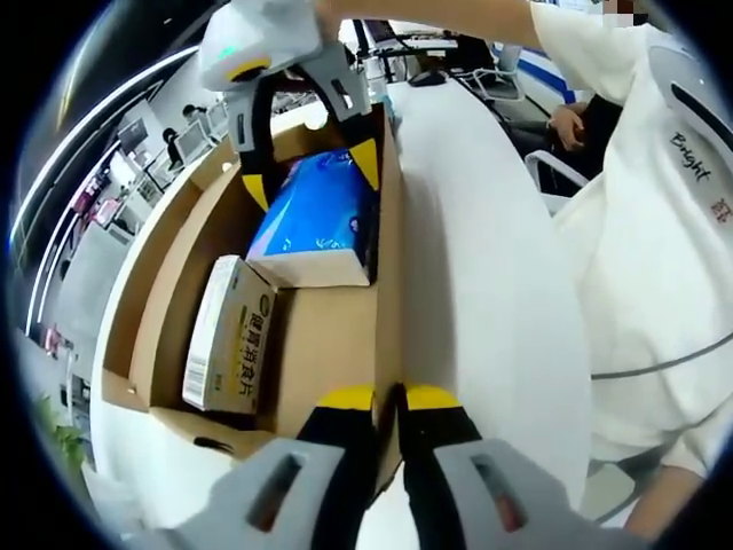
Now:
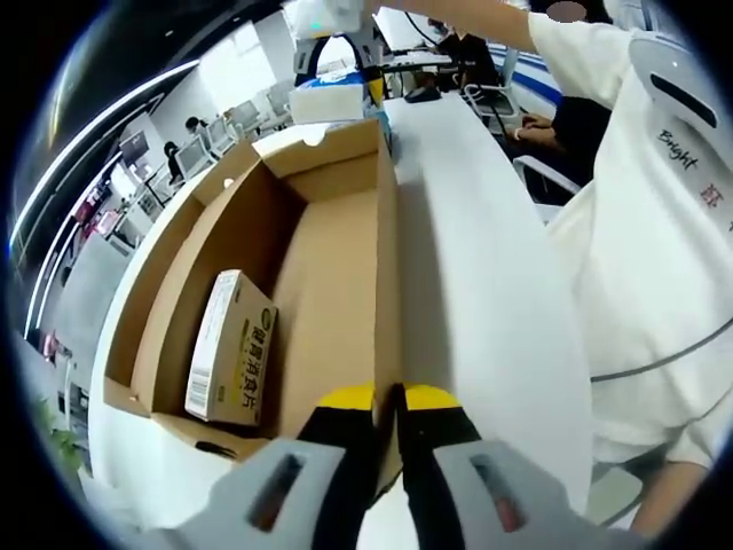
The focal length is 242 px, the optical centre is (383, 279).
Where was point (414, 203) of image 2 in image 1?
[417, 190]
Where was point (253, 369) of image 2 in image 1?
[251, 356]
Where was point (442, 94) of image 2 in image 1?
[447, 79]
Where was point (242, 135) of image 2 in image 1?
hidden
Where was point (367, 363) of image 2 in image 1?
[365, 353]
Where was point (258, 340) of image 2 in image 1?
[256, 327]
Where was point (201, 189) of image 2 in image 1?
[198, 173]
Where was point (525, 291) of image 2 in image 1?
[528, 285]
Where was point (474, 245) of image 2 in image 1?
[478, 235]
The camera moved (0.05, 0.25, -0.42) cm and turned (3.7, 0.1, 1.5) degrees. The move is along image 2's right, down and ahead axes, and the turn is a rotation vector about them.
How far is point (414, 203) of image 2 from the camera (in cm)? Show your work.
In image 1: (417, 190)
Lens distortion: small
With the camera's turn undone = (417, 190) rotated by (-3.7, -0.1, -1.5) degrees = (414, 207)
Parallax in y = 207 - 203 = 4 px, too small to triangulate
Estimated depth ≈ 26.7 cm
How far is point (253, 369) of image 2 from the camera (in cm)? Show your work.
In image 1: (251, 356)
Lens distortion: too large to triangulate
Estimated depth ≈ 17.0 cm
